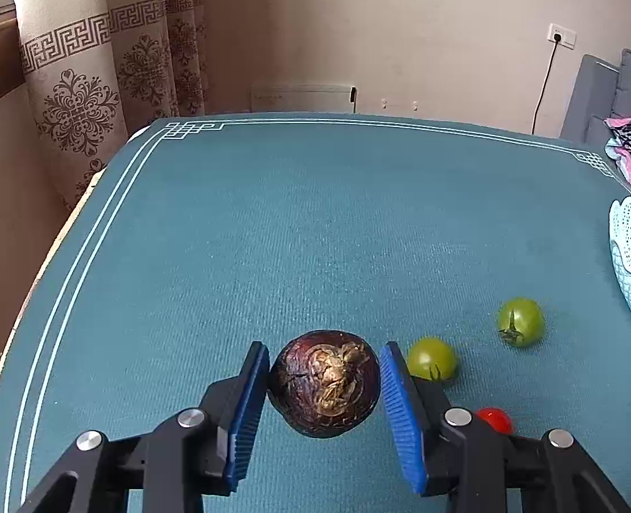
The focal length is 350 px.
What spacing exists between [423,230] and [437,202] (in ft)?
0.167

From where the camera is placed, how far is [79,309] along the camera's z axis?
0.215m

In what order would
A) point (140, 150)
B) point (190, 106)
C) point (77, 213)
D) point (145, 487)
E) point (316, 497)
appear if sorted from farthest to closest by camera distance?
point (190, 106) > point (140, 150) > point (77, 213) > point (316, 497) > point (145, 487)

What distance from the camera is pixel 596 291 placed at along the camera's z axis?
0.256 meters

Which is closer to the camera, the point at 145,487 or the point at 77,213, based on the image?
the point at 145,487

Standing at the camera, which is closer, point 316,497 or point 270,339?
point 316,497

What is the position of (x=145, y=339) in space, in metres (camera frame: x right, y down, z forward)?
(-0.111, 0.053, 0.206)

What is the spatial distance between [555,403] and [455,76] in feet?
4.799

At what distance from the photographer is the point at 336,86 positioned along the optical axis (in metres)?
1.310

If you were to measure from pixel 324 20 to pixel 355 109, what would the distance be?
0.406 meters

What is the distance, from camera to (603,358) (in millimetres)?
206

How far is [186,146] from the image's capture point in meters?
0.376

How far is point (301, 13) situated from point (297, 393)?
137.3 cm

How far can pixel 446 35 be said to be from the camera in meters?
1.150

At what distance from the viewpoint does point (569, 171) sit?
418 mm

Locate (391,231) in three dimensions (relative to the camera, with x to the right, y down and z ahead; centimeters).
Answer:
(6.4, -2.1, 29.2)

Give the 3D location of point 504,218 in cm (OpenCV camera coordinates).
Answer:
(19.2, -3.9, 32.0)

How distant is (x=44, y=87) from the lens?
356 mm

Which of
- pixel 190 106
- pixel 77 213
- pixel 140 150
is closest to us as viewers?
pixel 77 213

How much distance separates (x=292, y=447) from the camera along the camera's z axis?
0.169 m

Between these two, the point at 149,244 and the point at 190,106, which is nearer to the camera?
the point at 149,244

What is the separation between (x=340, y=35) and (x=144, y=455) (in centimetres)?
142.2

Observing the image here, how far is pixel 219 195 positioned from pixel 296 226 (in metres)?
0.083
